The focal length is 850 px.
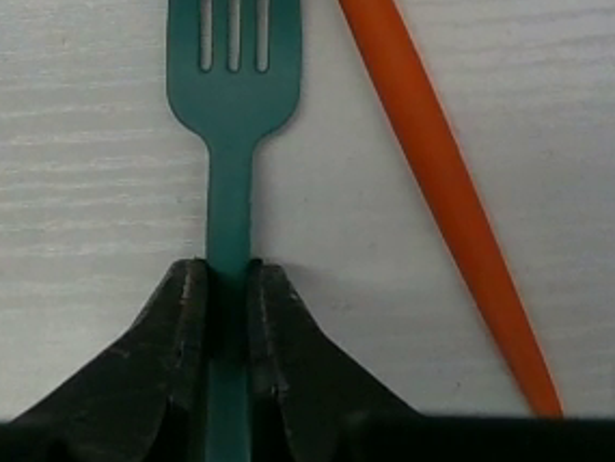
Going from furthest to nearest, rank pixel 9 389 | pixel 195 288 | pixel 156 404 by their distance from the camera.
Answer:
pixel 9 389
pixel 195 288
pixel 156 404

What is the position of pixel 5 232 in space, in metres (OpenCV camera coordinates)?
(-0.053, 0.000, 0.147)

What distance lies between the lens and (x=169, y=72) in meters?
0.140

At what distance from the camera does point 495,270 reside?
150 mm

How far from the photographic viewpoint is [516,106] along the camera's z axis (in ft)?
0.480

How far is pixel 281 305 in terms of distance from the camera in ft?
0.397

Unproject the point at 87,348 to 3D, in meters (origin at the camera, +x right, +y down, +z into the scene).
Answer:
(-0.040, 0.021, 0.152)

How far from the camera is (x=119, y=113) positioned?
0.470ft

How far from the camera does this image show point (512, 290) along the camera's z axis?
0.151 meters

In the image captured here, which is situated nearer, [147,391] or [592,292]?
[147,391]

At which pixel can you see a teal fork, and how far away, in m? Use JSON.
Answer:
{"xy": [231, 50], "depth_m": 0.142}

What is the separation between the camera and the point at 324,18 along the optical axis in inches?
5.57

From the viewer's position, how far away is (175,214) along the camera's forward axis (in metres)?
0.148

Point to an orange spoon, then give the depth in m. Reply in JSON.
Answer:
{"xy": [376, 39], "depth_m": 0.139}

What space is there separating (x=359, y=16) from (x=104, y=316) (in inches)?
2.70

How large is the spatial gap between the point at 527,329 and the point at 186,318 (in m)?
0.066

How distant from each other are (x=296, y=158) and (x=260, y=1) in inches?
1.08

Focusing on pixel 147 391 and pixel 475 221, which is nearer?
pixel 147 391
